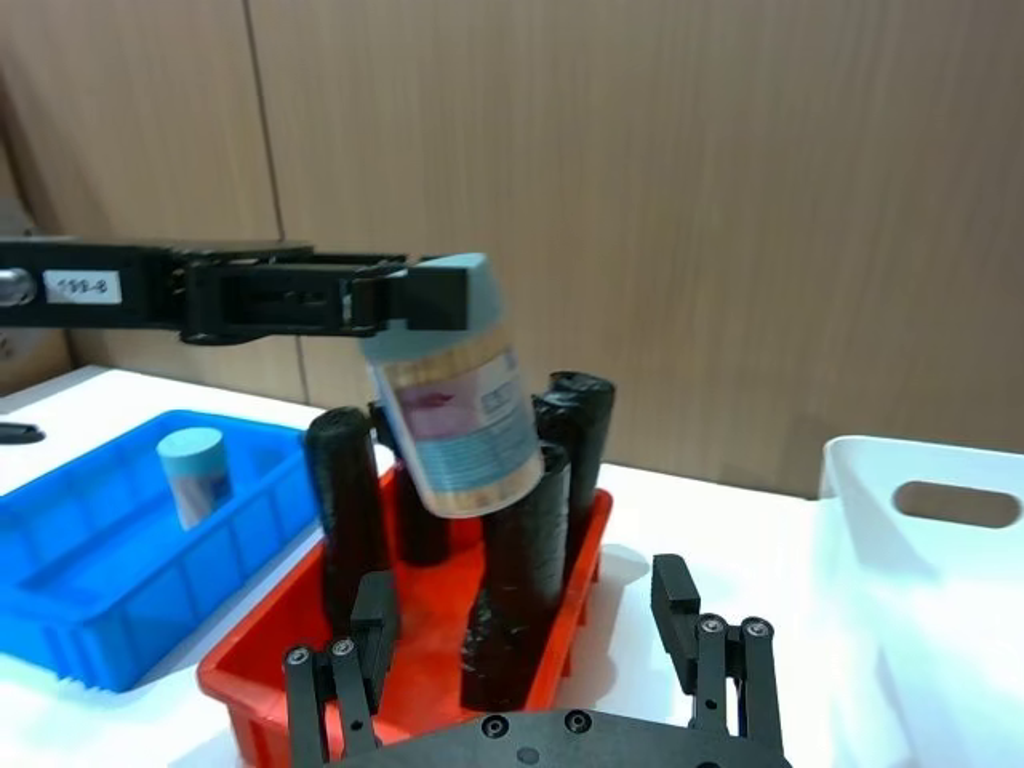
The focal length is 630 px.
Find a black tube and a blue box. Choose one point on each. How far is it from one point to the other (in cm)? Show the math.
Black tube: at (340, 447), depth ≈ 35.8 cm
Blue box: at (76, 576), depth ≈ 48.8 cm
Difference across the image ≈ 26.9 cm
Depth difference = 48.8 − 35.8 = 13.0 cm
Distance = √(difference across the image² + depth difference²) = √(26.9² + 13.0²) = 29.9 cm
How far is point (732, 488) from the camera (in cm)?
59.9
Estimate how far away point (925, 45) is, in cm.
43.0
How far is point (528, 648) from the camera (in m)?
0.357
